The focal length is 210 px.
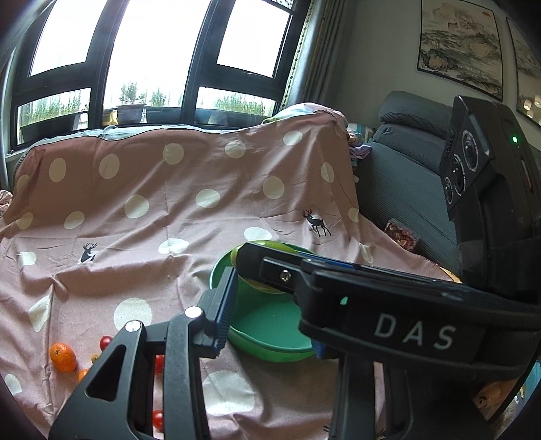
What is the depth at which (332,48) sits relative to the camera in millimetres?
966

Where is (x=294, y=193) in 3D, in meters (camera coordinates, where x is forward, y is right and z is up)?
(0.630, 0.071, 0.086)

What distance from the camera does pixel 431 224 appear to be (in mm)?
565

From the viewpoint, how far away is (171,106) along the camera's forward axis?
1030 millimetres

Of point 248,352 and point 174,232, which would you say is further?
point 174,232

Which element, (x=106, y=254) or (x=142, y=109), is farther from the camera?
(x=142, y=109)

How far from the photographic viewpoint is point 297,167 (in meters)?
0.643

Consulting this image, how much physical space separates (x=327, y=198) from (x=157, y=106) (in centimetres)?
114.0

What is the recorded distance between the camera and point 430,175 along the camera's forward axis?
654mm

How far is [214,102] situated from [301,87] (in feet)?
1.855

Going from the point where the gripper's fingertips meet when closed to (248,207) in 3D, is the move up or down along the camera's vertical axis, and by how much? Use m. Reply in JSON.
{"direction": "up", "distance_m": 0.075}

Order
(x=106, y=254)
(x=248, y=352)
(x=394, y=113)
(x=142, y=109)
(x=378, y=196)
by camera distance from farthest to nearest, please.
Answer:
1. (x=142, y=109)
2. (x=394, y=113)
3. (x=378, y=196)
4. (x=106, y=254)
5. (x=248, y=352)

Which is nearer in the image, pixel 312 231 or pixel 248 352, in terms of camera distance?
pixel 248 352

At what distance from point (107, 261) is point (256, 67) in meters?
1.412

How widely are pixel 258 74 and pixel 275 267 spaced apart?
146.6cm

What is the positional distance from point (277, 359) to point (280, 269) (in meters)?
0.187

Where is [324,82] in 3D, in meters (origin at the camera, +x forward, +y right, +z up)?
(1.091, 0.340, 0.893)

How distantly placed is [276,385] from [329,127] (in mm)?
736

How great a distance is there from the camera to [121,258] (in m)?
0.307

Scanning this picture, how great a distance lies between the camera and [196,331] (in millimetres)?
72

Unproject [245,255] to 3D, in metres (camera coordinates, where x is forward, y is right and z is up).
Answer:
(0.109, -0.014, -0.018)

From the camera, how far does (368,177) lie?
30.03 inches

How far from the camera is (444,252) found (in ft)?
1.659

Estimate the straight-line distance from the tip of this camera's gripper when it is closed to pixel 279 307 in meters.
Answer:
0.229

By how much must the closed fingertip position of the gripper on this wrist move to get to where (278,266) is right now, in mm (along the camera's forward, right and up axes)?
(-42, 3, 16)

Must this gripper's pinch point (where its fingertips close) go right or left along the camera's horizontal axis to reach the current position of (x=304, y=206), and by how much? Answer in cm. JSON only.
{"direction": "right", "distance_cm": 10.1}

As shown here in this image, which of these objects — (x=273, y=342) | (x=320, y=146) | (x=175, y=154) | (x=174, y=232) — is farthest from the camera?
(x=320, y=146)
